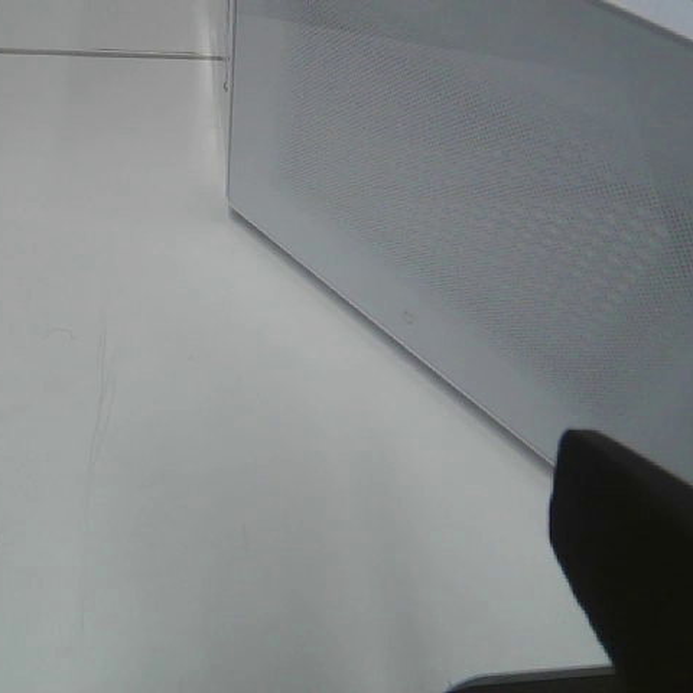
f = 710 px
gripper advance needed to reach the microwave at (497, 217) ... 9 in.
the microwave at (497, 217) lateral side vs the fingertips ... Right.
